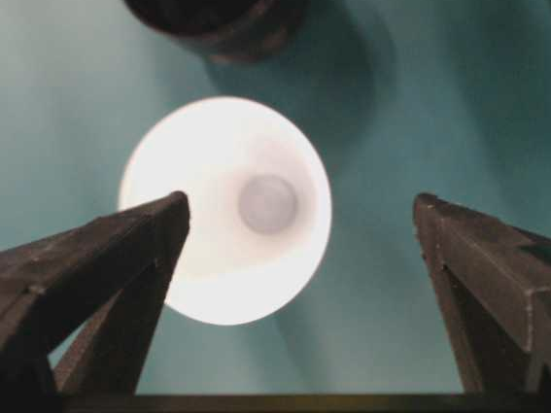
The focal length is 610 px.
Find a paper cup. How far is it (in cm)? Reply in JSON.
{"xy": [225, 208], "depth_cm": 28.1}
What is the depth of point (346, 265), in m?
0.285
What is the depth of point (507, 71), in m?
0.273
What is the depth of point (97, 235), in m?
0.087
